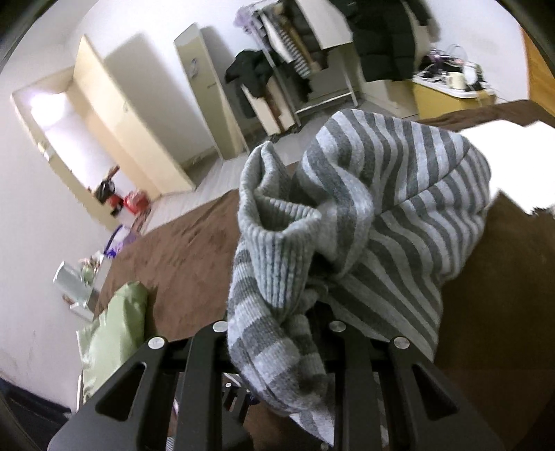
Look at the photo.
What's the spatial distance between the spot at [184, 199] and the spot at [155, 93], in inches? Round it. Somewhere around 47 in.
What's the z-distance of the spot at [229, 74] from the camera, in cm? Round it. It's about 142 cm away.
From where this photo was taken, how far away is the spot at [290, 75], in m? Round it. Its depth is about 1.33 m.
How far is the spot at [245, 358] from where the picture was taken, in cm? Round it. Close to 6 cm.
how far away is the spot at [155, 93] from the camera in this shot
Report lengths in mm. The spot at [155, 93] sits about 1559 mm away.
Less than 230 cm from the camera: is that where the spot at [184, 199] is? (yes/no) yes
